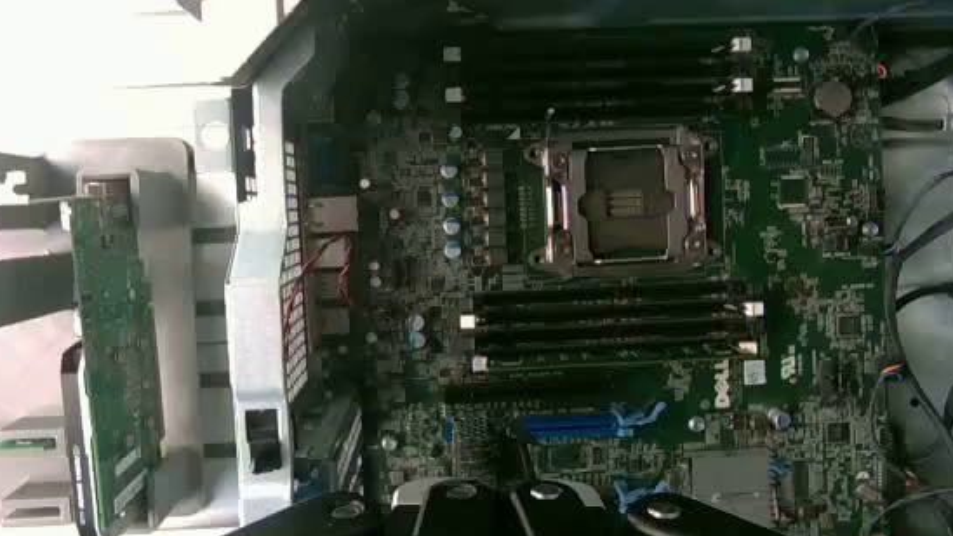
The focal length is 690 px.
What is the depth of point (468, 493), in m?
0.11
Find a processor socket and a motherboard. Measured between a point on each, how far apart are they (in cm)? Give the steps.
Processor socket: at (625, 190), depth ≈ 35.9 cm
Motherboard: at (609, 274), depth ≈ 36.0 cm
Gap across the image ≈ 4.5 cm
Depth gap = 36.0 - 35.9 = 0.1 cm
Straight-line distance = √(gap across the image² + depth gap²) = √(4.5² + 0.1²) = 4.5 cm
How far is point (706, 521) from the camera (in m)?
0.10
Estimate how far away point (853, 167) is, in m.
0.37
